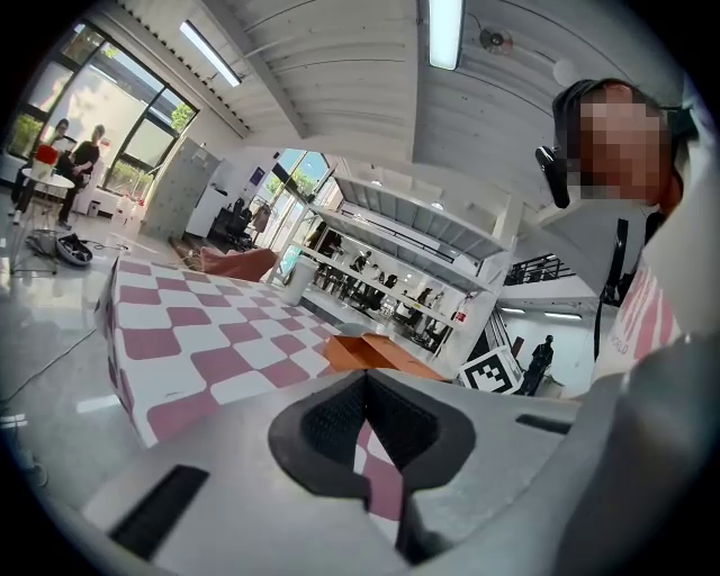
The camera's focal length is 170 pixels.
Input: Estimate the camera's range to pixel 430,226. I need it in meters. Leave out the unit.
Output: 1.75
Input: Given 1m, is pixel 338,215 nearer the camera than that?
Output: no
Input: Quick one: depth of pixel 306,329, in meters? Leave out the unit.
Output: 0.50
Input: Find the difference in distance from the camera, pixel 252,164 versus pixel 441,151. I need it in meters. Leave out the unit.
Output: 1.66
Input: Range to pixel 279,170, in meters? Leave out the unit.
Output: 4.36
